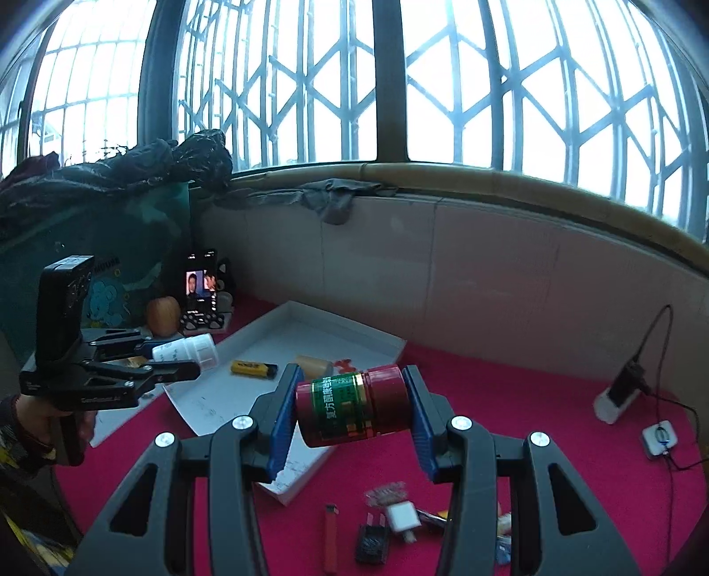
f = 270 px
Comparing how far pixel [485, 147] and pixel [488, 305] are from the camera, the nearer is pixel [488, 305].
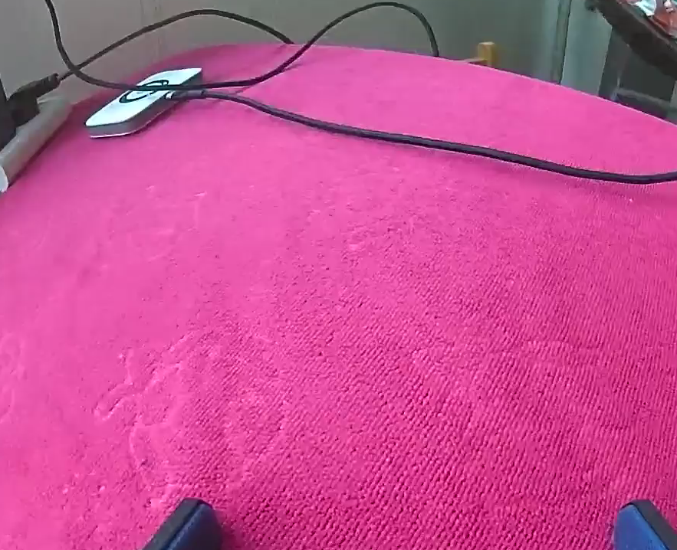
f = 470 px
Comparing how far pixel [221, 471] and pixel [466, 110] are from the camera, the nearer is pixel [221, 471].
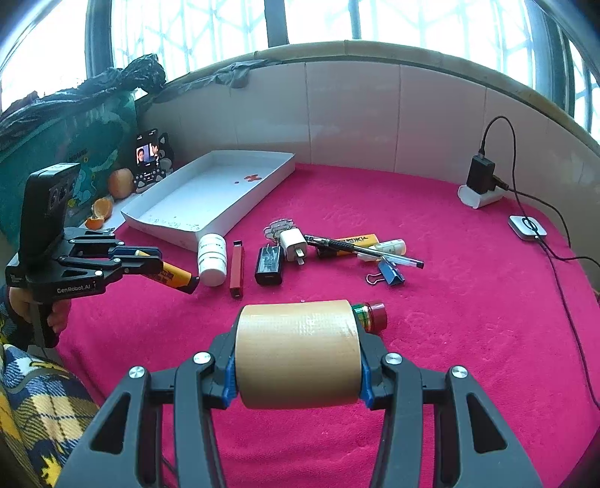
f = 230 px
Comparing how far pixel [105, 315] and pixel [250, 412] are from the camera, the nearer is pixel [250, 412].
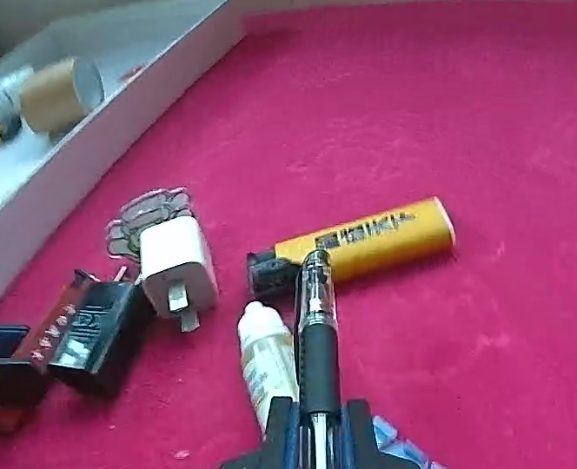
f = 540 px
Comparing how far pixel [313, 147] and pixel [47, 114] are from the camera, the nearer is pixel [313, 147].
